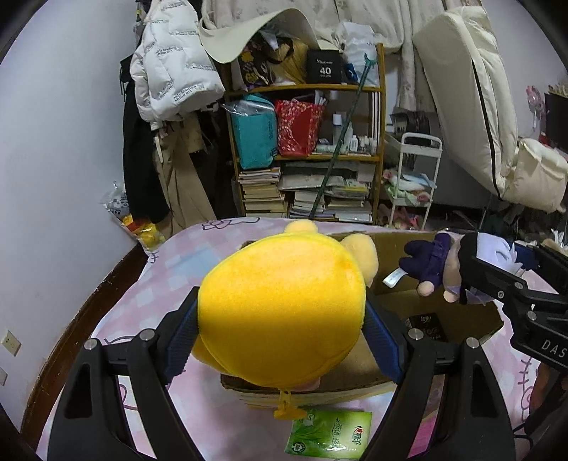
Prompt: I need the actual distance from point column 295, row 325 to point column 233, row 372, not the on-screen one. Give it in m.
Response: 0.042 meters or so.

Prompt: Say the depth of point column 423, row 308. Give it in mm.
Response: 245 millimeters or so.

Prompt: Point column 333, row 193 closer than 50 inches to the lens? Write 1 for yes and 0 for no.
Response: 1

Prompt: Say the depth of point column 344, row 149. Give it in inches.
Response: About 35.4 inches.

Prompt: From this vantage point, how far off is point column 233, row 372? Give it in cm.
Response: Maybe 8.9 centimeters.

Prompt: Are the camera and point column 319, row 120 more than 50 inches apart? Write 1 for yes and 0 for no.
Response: 0

